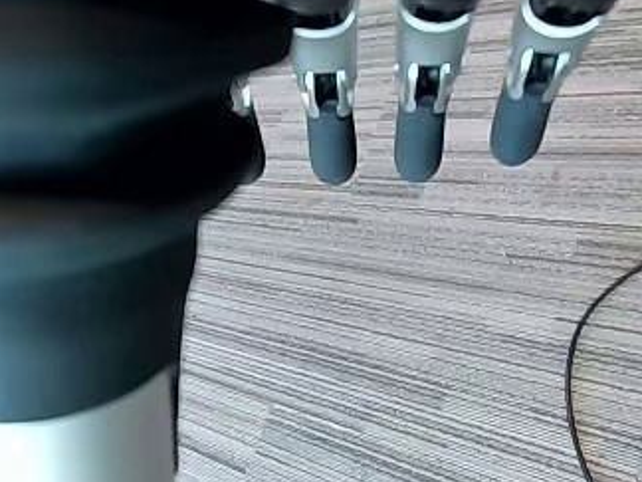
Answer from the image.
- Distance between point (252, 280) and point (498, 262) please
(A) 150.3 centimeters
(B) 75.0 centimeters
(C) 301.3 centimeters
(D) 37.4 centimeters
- D
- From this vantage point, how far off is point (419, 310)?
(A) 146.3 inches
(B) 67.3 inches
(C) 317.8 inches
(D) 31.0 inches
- D
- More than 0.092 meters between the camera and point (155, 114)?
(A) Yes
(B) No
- B
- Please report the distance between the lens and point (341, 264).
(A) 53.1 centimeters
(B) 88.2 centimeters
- B
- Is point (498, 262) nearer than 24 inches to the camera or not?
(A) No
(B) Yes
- A
